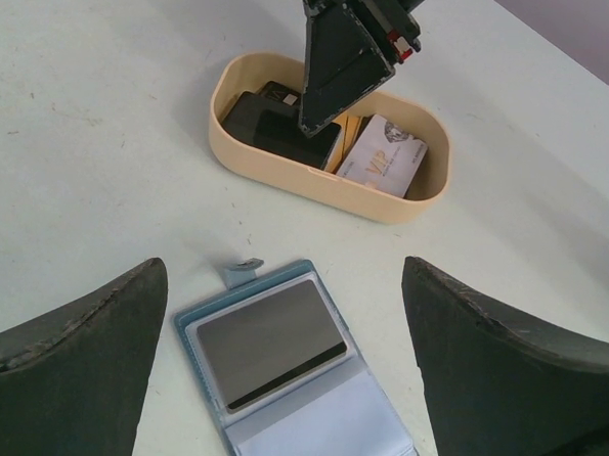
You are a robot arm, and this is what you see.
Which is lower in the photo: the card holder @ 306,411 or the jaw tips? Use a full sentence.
In the photo, the card holder @ 306,411 appears lower than the jaw tips.
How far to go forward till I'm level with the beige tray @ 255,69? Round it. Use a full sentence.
The forward distance from the fingertips along the gripper's axis to the beige tray @ 255,69 is 24 cm.
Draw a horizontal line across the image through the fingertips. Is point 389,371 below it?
Yes.
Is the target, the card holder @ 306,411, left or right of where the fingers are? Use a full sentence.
To bring the tool in line with the card holder @ 306,411, nudge it right.
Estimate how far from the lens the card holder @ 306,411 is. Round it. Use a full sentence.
The range from the camera to the card holder @ 306,411 is 26 cm.
